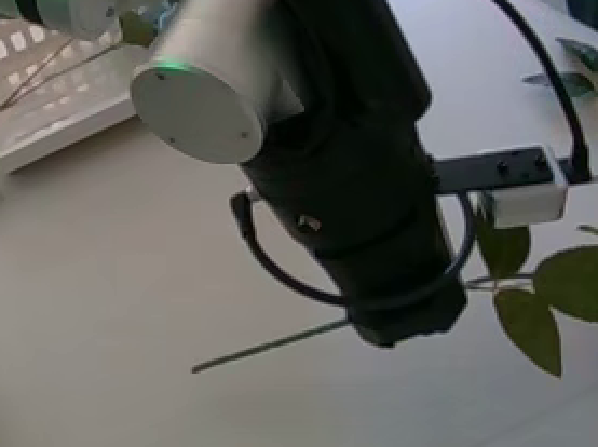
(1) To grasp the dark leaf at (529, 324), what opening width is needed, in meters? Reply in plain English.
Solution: The width across the dark leaf at (529, 324) works out to 0.028 m.
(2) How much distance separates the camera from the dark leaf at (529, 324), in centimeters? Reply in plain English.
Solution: The dark leaf at (529, 324) appears at a camera distance of 48.8 cm.
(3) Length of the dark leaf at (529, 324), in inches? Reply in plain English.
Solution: The longest measurement of the dark leaf at (529, 324) is around 2.1 in.
